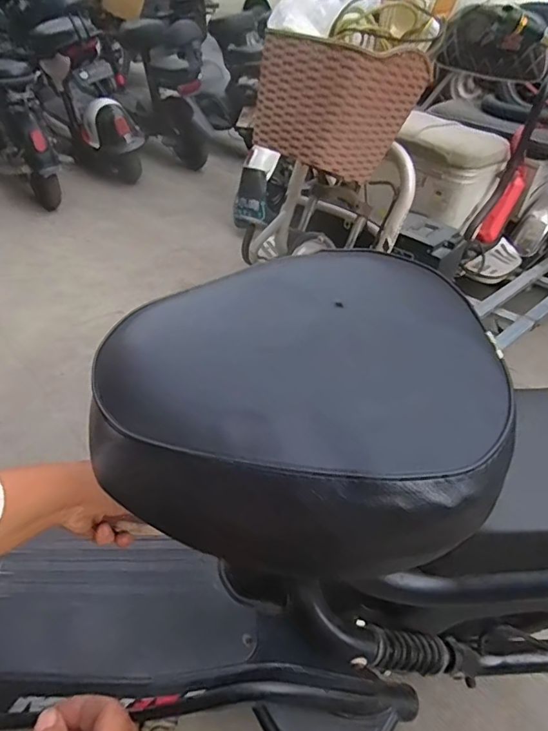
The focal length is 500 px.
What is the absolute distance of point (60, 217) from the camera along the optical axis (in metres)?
2.369

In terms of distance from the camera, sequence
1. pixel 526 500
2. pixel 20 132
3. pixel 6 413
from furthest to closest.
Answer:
pixel 20 132, pixel 6 413, pixel 526 500

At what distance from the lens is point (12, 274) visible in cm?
175.4

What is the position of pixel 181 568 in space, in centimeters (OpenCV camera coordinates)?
(-11.7, 25.7, 63.0)

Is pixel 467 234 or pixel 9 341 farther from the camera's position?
pixel 467 234

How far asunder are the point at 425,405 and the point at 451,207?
1.427 m

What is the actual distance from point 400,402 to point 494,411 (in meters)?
0.057

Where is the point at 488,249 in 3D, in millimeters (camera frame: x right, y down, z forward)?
(789, -428, 1837)

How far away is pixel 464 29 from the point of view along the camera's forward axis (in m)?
1.661

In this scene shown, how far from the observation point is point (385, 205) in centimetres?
131.4

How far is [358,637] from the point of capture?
55.4 centimetres

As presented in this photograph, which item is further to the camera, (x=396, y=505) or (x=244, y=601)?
(x=244, y=601)

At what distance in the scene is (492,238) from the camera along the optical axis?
71.27 inches

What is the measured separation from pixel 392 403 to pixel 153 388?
0.501 ft

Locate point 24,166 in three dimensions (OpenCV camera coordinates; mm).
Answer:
(-1098, -874, 2195)

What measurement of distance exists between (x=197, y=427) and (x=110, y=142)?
271.1cm

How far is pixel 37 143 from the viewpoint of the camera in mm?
2082

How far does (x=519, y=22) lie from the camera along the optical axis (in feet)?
3.751

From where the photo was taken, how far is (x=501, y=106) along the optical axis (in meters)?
2.028

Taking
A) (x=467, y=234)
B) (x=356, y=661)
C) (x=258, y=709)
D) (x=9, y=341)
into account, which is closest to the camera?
(x=356, y=661)

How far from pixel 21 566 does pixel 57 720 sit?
375 millimetres

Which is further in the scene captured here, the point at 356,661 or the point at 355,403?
the point at 356,661

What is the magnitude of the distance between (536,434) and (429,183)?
1255mm
